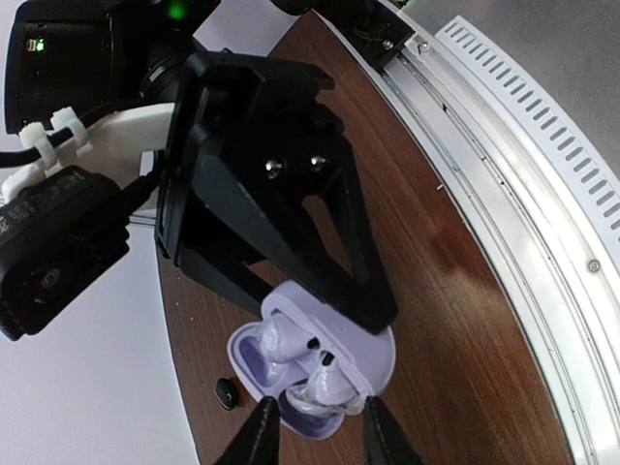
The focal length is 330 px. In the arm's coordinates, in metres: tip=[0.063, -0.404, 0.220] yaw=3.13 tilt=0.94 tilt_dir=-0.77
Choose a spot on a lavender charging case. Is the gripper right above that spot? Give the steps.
Lavender charging case: pixel (364, 356)
Where the gripper would land: (321, 411)
Gap right in the image ≈ 0.010 m
Gap up in the image ≈ 0.018 m
Image right, in the arm's axes = (cos(yaw), sin(yaw)) = (cos(3.13), sin(3.13)) = (-1.000, 0.012)
Image up, in the arm's axes = (-sin(yaw), cos(yaw)) = (-0.012, -1.000)
Move = gap right · image right + gap up · image up = 0.010 · (-1.000, 0.012) + 0.018 · (-0.012, -1.000) = (-0.010, -0.018) m
New position = tip + move = (0.063, -0.404) + (-0.010, -0.018) = (0.053, -0.422) m
Length of the move = √((-0.010)² + (-0.018)²) = 0.021 m
Lined up (within 0.02 m)? 0.021 ≥ 0.02, so no
